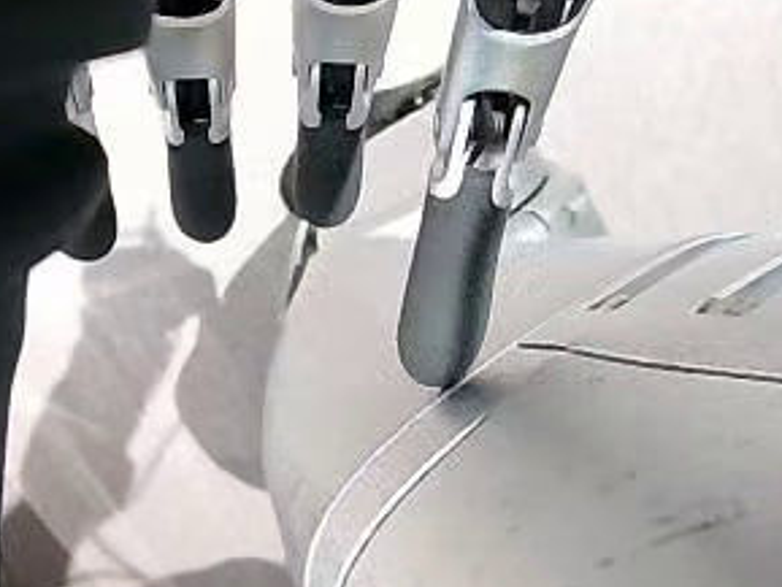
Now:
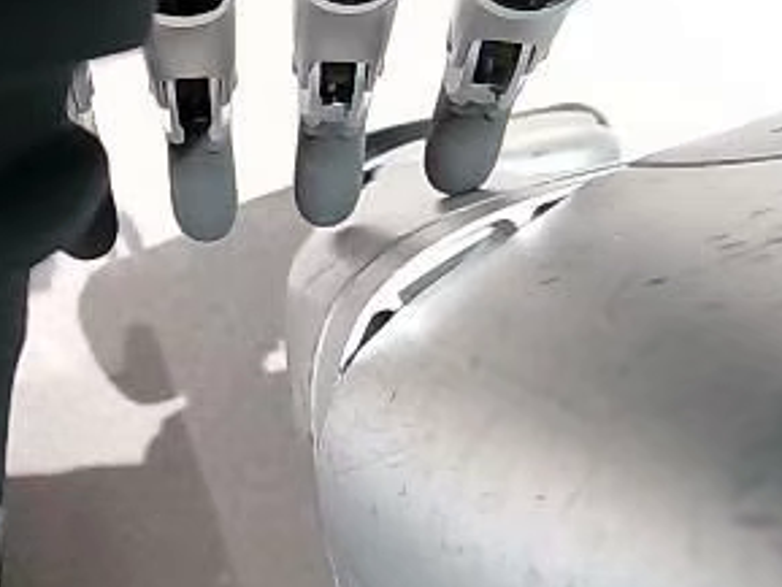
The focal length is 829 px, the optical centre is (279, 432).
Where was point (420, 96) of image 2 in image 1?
hidden
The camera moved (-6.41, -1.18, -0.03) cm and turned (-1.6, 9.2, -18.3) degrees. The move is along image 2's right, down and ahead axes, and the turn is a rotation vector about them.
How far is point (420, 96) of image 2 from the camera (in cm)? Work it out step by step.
In image 1: hidden, so can't triangulate
Depth: about 63.1 cm
